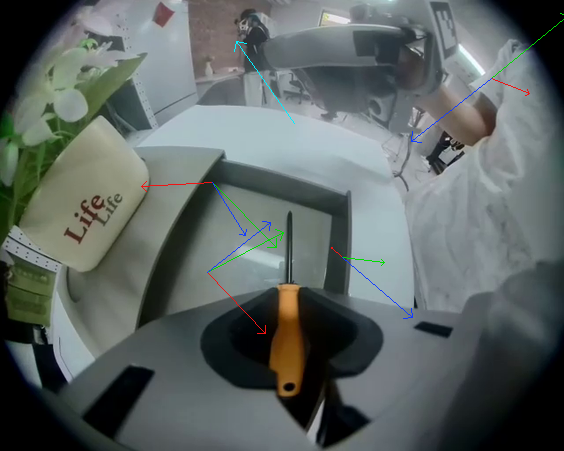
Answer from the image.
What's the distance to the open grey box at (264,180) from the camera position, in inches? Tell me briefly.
Approximately 5.5 in.
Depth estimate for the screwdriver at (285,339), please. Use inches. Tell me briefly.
It's roughly 3.1 in from the lens.
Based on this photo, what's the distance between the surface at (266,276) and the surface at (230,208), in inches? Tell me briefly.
Just about 3.2 in.
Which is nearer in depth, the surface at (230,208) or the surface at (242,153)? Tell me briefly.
I'd say the surface at (230,208).
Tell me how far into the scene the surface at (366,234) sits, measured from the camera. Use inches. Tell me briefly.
Its depth is about 6.2 in.
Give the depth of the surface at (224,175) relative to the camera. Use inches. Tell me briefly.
The depth is 5.7 in.
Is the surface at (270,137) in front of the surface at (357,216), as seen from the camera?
No
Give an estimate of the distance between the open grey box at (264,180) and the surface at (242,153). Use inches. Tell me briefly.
They're about 3.9 in apart.
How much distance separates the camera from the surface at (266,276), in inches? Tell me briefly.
Approximately 4.6 in.
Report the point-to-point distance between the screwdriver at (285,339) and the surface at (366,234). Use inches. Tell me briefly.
I'd say 5.9 in.
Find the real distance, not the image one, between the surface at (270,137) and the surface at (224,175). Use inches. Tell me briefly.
Estimated: 5.6 in.
